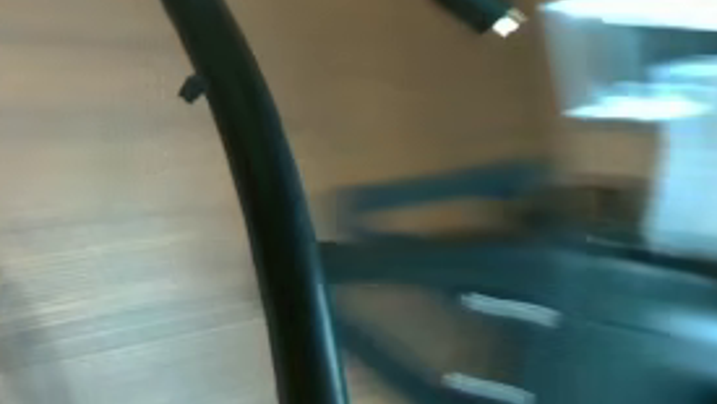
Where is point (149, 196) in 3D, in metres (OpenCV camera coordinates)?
(-0.118, -0.003, 0.476)

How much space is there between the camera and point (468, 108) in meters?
0.717

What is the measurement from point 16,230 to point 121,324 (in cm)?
7.8

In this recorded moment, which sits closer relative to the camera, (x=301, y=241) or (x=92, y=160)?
(x=301, y=241)

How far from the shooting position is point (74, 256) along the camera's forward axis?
17.30 inches

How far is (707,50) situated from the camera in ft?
0.681

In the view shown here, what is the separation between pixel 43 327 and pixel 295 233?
1.250 feet

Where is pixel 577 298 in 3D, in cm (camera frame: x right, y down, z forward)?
(4.9, 2.1, 19.1)

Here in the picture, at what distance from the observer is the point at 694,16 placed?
0.209 meters

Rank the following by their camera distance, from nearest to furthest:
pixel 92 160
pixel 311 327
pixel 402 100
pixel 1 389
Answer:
1. pixel 311 327
2. pixel 1 389
3. pixel 92 160
4. pixel 402 100

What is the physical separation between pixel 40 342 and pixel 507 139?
0.464 meters

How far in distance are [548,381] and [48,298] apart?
30.8 centimetres

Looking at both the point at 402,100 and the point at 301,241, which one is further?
the point at 402,100

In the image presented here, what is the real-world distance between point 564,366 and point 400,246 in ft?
0.152

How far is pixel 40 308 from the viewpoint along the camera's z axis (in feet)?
1.389

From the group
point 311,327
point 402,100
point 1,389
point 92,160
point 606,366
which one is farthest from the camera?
point 402,100

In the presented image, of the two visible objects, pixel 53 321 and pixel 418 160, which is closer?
pixel 53 321

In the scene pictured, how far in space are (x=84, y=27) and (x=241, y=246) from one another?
0.527 feet

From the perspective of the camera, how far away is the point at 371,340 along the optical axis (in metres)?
0.209

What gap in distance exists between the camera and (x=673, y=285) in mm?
192

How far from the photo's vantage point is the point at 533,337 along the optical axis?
0.642 ft

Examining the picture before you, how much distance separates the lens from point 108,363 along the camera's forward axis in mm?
451

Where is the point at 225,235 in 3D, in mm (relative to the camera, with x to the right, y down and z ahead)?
(-81, 20, 515)
